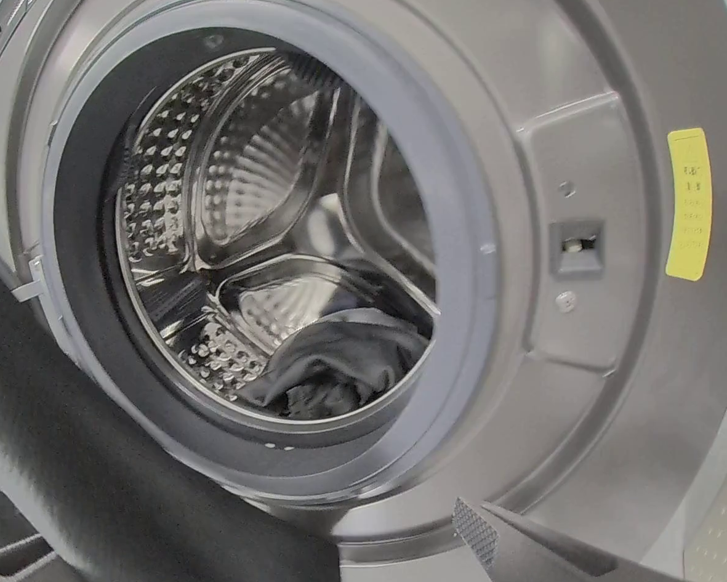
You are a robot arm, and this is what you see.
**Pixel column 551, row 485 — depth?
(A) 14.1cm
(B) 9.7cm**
A

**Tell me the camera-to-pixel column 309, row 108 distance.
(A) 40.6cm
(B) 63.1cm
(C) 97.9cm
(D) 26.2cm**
A

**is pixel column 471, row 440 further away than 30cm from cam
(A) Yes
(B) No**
B

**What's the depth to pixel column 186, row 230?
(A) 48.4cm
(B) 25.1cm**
A

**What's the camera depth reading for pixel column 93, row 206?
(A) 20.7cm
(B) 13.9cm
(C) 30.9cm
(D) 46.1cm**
A

